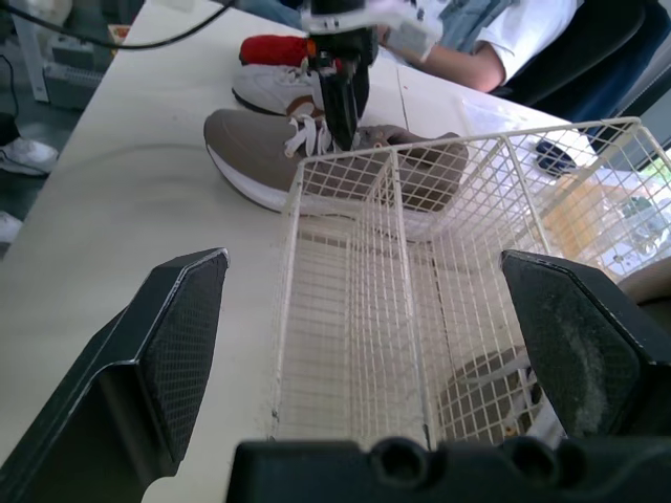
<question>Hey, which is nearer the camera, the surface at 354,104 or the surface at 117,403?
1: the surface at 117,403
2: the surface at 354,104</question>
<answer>1</answer>
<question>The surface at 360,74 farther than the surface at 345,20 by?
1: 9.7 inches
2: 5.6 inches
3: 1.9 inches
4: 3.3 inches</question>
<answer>3</answer>
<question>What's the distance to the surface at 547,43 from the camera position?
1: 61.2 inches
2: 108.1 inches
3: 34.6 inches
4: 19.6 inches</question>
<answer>3</answer>
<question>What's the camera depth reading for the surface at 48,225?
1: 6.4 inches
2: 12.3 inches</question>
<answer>2</answer>
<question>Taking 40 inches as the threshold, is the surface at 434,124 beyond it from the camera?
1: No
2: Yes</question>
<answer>1</answer>
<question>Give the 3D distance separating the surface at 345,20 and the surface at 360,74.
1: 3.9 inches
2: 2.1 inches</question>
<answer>2</answer>
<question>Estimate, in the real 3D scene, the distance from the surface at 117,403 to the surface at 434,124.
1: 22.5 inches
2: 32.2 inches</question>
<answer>1</answer>
